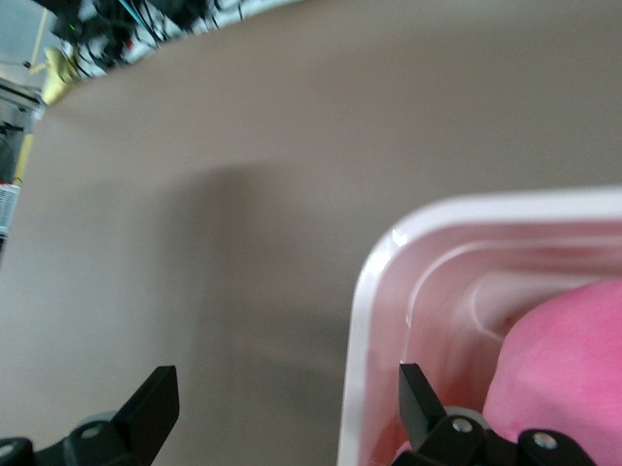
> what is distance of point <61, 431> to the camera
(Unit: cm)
59.1 centimetres
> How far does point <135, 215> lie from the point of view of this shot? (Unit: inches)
23.4 inches
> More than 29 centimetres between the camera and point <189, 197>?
Yep
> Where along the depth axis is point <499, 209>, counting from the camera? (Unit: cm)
17.0 centimetres
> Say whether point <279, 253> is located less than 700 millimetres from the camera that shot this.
Yep
